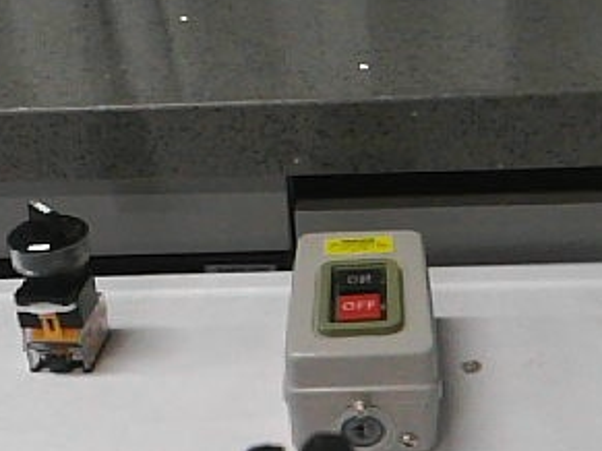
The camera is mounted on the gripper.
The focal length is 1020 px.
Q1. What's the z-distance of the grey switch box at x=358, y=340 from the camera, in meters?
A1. 0.380

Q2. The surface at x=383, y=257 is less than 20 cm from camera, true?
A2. No

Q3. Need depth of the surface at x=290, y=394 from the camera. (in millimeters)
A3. 381

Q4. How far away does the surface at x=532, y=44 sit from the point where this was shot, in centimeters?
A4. 54.4

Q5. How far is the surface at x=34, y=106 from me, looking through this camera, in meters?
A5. 0.500

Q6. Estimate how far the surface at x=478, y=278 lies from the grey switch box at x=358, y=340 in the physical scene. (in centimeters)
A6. 15.2

